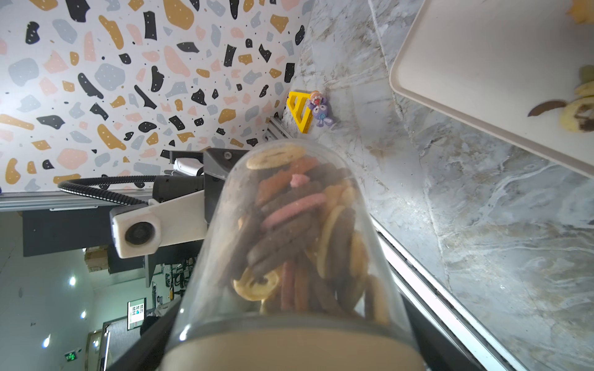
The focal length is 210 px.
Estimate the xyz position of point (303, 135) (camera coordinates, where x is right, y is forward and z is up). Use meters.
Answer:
(0.030, 0.576, 0.125)

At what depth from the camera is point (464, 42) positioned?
27.4 centimetres

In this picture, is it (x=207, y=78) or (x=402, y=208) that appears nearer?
(x=402, y=208)

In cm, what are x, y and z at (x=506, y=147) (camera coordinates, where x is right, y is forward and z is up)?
(25.3, 24.5, 4.0)

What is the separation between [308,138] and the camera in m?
0.557

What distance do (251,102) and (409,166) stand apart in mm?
522

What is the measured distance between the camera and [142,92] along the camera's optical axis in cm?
54.0

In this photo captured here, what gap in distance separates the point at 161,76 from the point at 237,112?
0.216 meters

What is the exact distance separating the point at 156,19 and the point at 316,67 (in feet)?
1.269

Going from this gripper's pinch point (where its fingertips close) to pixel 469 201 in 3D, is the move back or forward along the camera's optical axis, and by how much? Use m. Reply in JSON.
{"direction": "forward", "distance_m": 0.180}

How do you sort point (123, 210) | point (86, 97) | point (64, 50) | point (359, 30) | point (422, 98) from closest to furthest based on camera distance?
point (123, 210) < point (422, 98) < point (359, 30) < point (64, 50) < point (86, 97)

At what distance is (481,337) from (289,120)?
22.78 inches

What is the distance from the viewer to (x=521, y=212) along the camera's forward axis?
236mm

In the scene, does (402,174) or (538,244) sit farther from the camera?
(402,174)

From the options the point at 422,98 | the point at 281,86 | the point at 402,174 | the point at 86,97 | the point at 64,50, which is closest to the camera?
the point at 422,98

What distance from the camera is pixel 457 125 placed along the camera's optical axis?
28.5cm

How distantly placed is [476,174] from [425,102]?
0.119 m

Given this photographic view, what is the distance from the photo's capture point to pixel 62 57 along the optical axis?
446mm

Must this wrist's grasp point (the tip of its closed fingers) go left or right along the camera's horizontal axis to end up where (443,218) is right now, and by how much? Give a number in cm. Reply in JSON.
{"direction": "right", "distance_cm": 21.7}

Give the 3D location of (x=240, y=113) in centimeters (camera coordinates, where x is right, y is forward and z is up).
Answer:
(-17.3, 68.5, 21.6)

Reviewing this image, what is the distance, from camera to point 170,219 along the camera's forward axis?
19.3cm

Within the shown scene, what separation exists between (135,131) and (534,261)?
0.813 metres

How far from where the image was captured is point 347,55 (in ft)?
1.450

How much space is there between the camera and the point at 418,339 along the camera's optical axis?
70 millimetres

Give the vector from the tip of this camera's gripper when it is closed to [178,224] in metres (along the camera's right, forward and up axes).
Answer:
(-0.110, 0.103, 0.014)

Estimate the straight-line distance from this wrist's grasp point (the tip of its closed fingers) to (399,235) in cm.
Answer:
31.9
